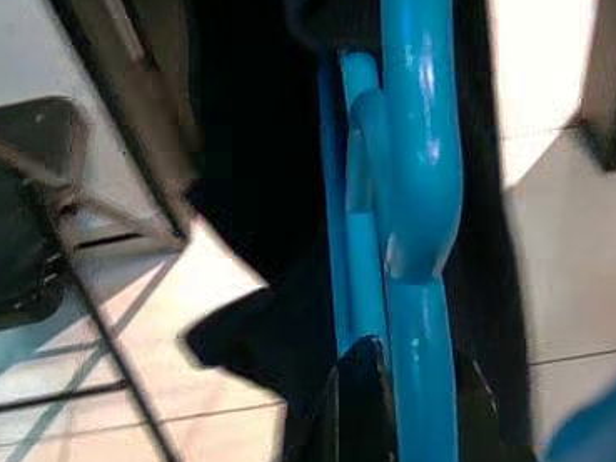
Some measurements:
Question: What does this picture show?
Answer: A close-up of glossy blue, tube-like pieces in front of a dark shape, with a light tiled floor and blurry furniture-like frames in the background.

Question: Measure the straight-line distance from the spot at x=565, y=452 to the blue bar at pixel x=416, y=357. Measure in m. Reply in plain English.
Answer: Straight line: 0.028 m.

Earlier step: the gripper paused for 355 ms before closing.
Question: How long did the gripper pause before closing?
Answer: It paused for 355 ms.

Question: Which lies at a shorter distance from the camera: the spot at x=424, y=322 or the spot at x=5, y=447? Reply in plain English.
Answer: Going with the spot at x=424, y=322.

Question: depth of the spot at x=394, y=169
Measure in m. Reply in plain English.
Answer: Estimated at 0.064 m.

